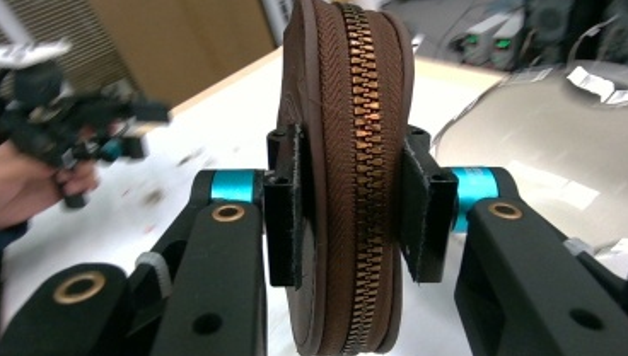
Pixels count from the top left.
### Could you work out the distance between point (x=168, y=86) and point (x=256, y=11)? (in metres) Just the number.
0.48

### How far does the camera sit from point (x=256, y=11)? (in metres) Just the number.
1.54

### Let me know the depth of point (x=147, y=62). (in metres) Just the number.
1.40

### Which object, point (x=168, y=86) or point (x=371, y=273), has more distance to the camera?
point (x=168, y=86)

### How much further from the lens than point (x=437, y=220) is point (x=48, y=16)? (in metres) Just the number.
1.10

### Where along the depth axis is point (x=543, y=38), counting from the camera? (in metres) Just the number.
1.34

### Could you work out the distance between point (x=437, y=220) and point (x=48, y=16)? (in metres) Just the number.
1.50

